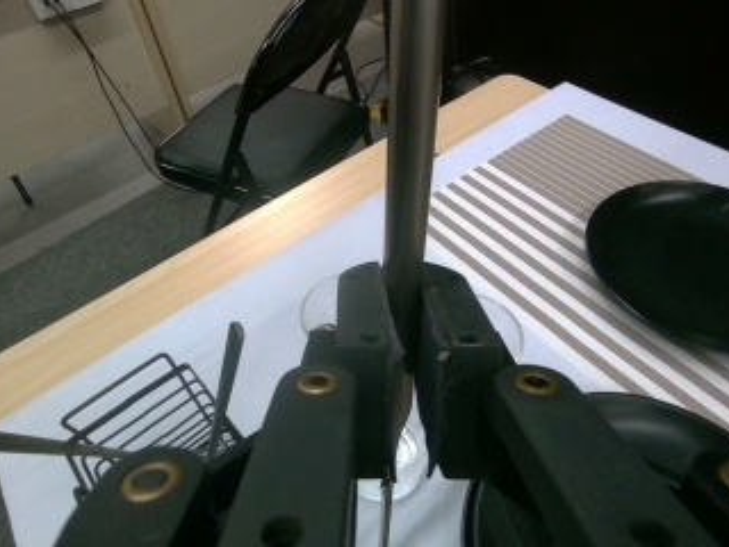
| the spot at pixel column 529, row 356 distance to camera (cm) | 43 |
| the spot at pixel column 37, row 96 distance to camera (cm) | 131 |
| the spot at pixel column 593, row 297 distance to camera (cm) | 47 |
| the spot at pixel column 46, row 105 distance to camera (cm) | 133 |
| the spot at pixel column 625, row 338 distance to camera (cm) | 44 |
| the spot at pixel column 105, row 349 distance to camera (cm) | 49 |
